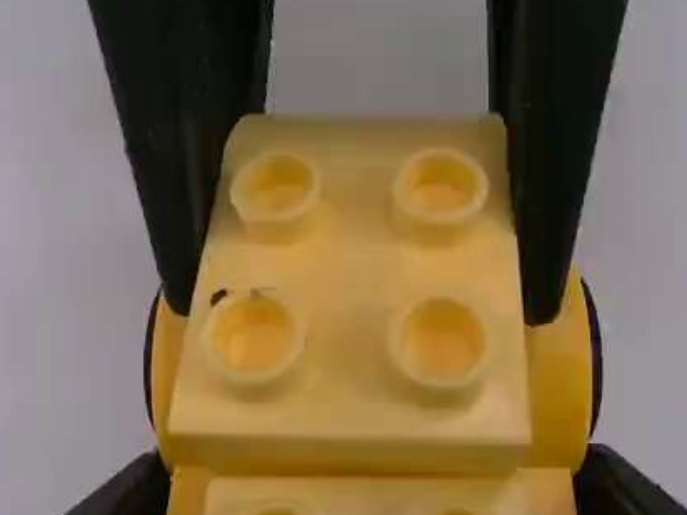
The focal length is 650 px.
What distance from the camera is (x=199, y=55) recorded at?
0.223 ft

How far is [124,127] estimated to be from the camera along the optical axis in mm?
67

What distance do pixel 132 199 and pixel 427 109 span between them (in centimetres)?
6.6

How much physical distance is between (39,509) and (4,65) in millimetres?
108

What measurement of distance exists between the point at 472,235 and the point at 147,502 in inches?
1.84

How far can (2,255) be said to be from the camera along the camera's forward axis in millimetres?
130

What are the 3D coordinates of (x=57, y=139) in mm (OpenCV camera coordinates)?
(-63, -26, 146)

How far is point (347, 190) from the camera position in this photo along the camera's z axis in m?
0.069

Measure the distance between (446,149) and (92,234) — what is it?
0.088 meters

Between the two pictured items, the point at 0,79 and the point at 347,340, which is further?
the point at 0,79

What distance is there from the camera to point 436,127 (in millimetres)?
75

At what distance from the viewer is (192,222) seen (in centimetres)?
6.9

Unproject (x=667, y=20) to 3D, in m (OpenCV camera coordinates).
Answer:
(0.081, -0.059, 0.158)

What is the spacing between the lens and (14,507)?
0.105 metres

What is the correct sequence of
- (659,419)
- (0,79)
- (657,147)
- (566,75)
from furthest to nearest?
(0,79), (657,147), (659,419), (566,75)

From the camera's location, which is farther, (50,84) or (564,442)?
(50,84)

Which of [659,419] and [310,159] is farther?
[659,419]

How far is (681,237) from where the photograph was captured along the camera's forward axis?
125mm

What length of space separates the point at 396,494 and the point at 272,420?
0.52 inches

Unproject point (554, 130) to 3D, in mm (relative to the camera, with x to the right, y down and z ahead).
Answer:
(21, -12, 62)

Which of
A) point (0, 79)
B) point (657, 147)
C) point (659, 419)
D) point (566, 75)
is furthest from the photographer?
point (0, 79)

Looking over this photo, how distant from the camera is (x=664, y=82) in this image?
147 millimetres
